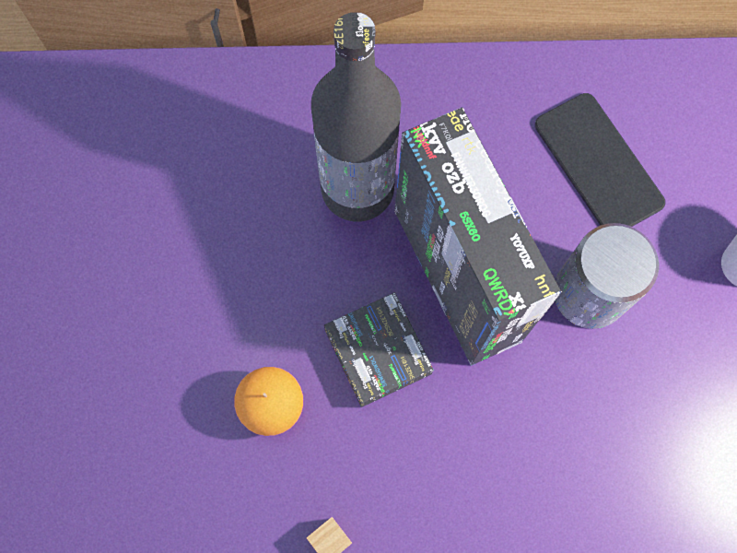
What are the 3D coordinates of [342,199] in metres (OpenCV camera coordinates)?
(-0.025, -0.074, 0.883)

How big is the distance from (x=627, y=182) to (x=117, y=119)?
53.7 cm

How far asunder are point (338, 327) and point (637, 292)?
0.910 ft

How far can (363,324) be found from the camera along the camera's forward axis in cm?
87.7

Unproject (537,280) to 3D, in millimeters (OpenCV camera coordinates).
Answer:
(133, 3, 720)

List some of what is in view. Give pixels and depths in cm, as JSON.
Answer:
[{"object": "phone", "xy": [599, 162], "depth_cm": 94.6}, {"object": "bottle", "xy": [356, 125], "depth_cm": 74.0}]

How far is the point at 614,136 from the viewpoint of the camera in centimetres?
95.4

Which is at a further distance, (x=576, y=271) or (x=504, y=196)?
(x=576, y=271)

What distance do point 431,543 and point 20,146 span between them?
582 mm

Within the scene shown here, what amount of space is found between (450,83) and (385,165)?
0.669ft

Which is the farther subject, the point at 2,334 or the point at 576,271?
the point at 2,334

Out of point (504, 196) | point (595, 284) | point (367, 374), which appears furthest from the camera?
point (367, 374)

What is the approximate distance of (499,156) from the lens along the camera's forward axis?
3.139 ft

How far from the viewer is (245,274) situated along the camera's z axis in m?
0.920

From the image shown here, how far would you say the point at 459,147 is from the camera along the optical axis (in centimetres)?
75.2

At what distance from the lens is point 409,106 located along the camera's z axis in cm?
97.2

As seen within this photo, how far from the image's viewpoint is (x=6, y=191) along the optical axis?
944 mm

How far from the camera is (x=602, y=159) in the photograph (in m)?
0.947
